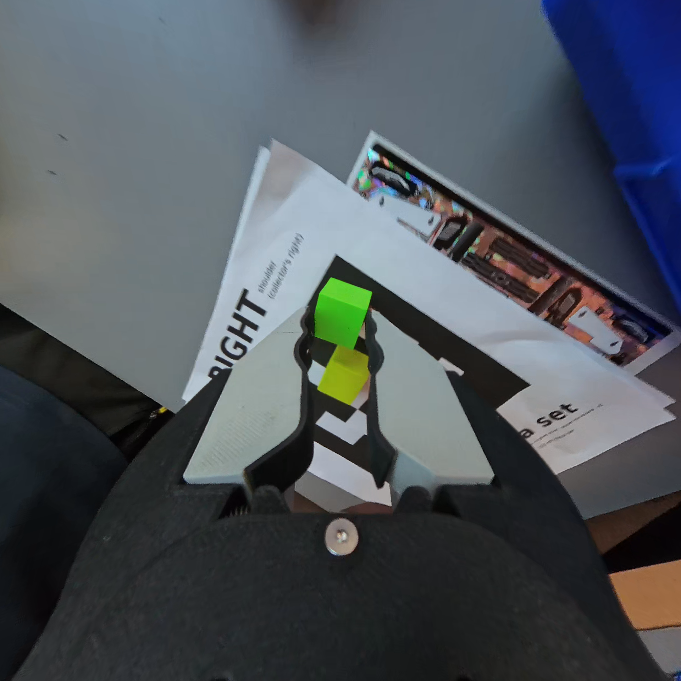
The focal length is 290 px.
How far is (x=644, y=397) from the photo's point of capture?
176 millimetres

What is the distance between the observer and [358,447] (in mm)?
247

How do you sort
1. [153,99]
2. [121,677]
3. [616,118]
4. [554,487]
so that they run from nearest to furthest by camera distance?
[121,677]
[554,487]
[616,118]
[153,99]

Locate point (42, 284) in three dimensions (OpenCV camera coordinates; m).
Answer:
(-0.230, -0.043, 0.220)

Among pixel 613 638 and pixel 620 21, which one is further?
pixel 620 21

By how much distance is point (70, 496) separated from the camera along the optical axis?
210 millimetres

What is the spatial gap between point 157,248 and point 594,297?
0.26 meters

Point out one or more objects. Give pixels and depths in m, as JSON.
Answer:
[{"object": "yellow cube", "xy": [344, 376], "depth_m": 0.180}, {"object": "glossy picture card", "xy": [516, 250], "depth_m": 0.151}, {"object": "blue bin", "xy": [634, 92], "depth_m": 0.082}, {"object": "green cube", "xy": [341, 313], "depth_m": 0.142}]

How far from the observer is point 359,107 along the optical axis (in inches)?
5.24

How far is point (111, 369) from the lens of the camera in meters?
0.25

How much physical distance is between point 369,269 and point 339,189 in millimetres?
45

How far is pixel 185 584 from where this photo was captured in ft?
0.14

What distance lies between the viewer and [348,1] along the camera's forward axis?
117mm

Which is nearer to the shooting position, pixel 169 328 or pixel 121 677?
pixel 121 677

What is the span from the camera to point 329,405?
0.750 feet

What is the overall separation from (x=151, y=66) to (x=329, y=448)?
0.886 feet

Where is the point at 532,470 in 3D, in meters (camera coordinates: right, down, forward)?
(0.044, 0.030, 0.065)

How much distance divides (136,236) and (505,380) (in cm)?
25.9
